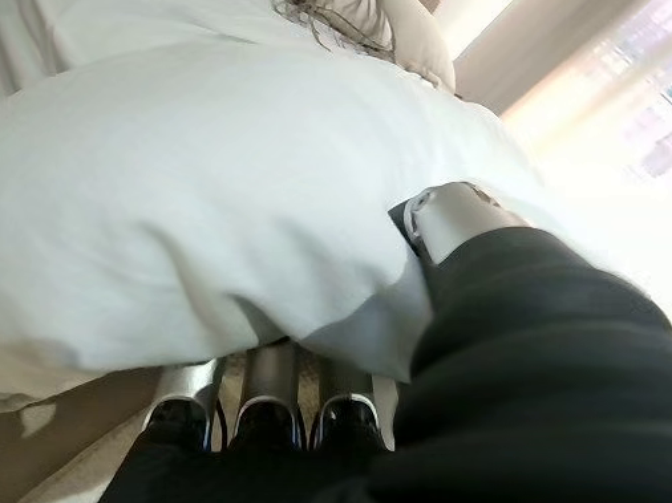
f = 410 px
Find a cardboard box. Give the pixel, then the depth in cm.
Cardboard box not visible

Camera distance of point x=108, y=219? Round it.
8 cm

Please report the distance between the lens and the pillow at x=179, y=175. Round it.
9 cm

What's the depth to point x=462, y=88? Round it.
320 cm

